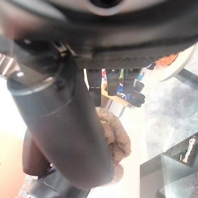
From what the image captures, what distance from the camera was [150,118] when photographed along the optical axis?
0.458 meters

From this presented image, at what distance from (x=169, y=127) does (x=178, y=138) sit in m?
0.052

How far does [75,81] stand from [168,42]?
0.141 feet

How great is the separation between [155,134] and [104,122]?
34.8cm

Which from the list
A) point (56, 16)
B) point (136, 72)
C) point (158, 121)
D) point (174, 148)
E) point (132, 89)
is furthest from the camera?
point (158, 121)

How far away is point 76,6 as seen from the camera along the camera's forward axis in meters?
0.041

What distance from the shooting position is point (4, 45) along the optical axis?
0.053m

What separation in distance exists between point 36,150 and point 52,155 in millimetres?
111

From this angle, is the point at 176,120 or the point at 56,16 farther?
the point at 176,120

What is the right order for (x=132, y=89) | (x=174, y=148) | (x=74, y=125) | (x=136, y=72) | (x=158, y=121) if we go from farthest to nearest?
(x=158, y=121)
(x=174, y=148)
(x=132, y=89)
(x=136, y=72)
(x=74, y=125)

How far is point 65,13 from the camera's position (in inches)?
1.66

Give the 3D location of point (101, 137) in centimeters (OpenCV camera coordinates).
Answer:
(0.1, 2.5, 7.8)

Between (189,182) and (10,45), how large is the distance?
1.145 ft

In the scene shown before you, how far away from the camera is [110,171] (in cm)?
8.9

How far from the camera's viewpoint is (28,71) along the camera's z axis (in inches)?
2.11

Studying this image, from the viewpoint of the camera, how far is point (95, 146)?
7.5 cm

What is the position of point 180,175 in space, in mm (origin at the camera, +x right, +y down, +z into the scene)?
(179, 169, 264)

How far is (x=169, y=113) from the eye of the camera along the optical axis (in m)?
0.387

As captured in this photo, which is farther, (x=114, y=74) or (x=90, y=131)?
(x=114, y=74)

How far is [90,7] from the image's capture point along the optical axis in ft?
0.136

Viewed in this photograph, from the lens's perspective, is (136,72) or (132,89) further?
(132,89)

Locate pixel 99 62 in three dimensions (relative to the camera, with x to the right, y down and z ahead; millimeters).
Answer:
(1, -19, 67)
